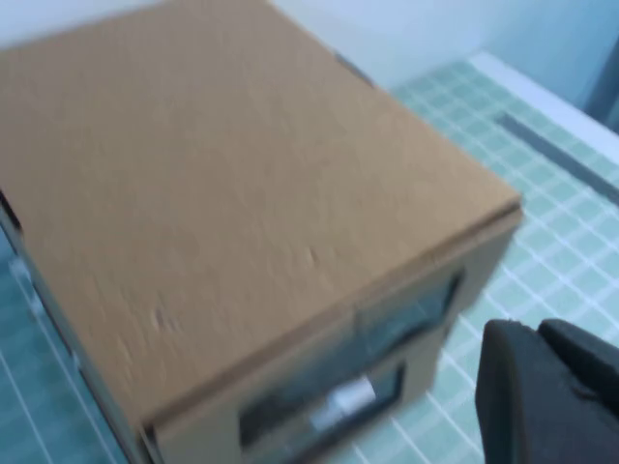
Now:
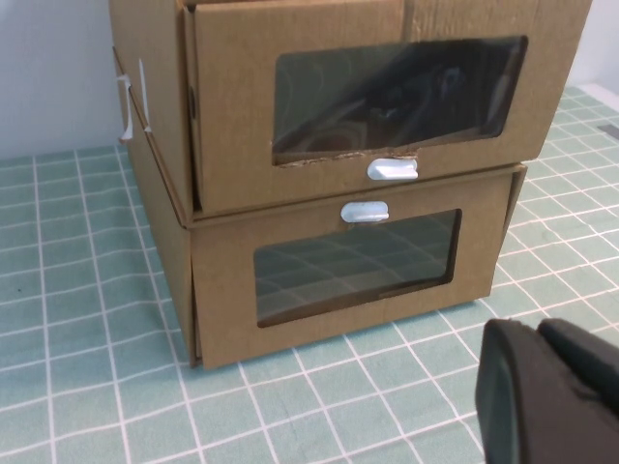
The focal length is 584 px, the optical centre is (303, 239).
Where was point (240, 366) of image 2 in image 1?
out of view
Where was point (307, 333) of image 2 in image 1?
out of view
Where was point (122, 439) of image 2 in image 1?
out of view
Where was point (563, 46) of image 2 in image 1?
[485, 262]
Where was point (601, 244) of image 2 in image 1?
[514, 293]
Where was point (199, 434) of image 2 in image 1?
out of view
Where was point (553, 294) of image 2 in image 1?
hidden
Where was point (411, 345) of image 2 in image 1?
out of view
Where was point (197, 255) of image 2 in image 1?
out of view
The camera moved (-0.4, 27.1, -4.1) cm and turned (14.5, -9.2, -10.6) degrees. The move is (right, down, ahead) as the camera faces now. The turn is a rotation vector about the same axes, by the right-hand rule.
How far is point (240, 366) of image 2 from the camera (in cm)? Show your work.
Same point in image 1: out of view, so can't triangulate
Estimated depth ≈ 47.0 cm
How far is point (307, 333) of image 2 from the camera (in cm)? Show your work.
Same point in image 1: out of view, so can't triangulate
Estimated depth ≈ 47.7 cm
